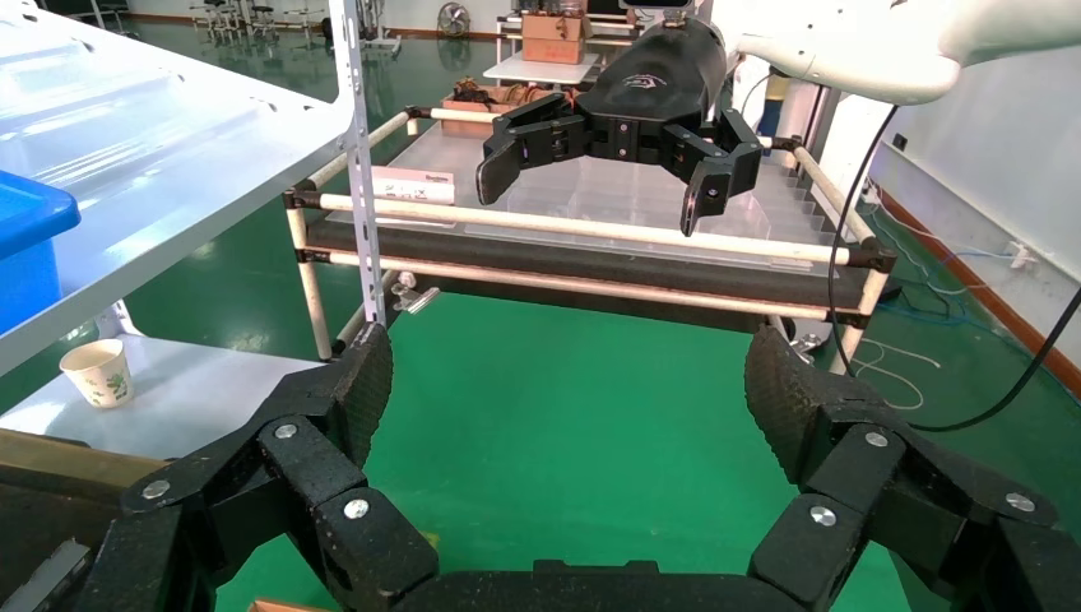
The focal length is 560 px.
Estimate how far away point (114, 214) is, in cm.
40.9
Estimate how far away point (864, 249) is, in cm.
84.5
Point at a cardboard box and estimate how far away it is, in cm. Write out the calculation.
Location: (553, 35)
Edges: (523, 37), (584, 41)
Size in pixels = sqrt((584 - 523)^2 + (41 - 37)^2) = 61 px
True size: about 33.7 cm
Distance from the camera = focal length * true size / size in pixels = 560 * 33.7 / 61 = 309.4 cm
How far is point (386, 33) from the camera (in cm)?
472.2
